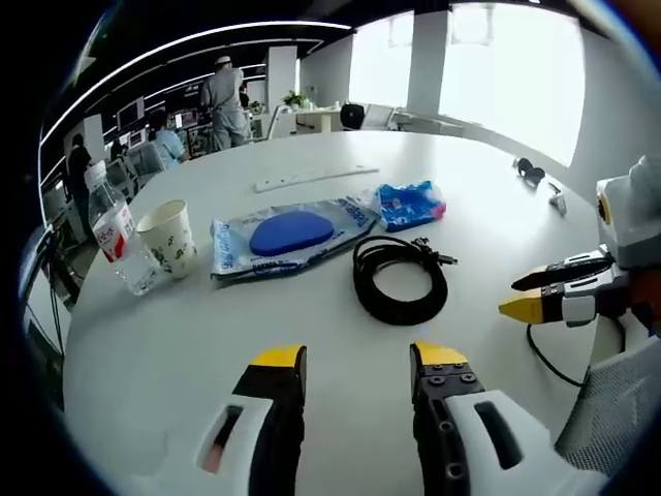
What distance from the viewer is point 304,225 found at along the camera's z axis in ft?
0.92

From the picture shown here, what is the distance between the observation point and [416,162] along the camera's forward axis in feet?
1.96

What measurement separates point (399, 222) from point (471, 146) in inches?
46.97

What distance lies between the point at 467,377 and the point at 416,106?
3.38m

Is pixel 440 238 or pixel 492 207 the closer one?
pixel 440 238

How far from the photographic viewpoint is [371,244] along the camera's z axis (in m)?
0.28

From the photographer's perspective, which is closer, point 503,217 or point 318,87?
point 503,217

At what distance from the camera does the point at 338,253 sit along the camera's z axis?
0.867 feet

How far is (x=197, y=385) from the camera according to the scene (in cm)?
12.7

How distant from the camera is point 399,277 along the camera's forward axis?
0.782 ft

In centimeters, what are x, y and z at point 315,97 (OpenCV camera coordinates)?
(-95.8, -420.1, 471.7)

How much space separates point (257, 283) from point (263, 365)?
0.497 ft

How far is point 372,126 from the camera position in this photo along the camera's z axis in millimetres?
2219

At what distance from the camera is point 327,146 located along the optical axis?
0.70 m

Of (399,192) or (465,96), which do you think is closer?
(399,192)

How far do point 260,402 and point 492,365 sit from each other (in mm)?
196

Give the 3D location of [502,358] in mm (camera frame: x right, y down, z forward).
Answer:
(148, 101, 158)

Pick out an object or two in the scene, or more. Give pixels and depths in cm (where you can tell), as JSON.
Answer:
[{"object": "white round table", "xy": [310, 341], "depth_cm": 17.6}, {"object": "long white strip", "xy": [315, 176], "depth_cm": 46.1}, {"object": "blue oval sponge", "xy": [290, 237], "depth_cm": 26.3}, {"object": "coiled black cable", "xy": [399, 279]}, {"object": "blue snack pack", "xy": [411, 203], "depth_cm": 35.2}, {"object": "paper cup", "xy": [171, 238], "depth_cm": 18.1}]
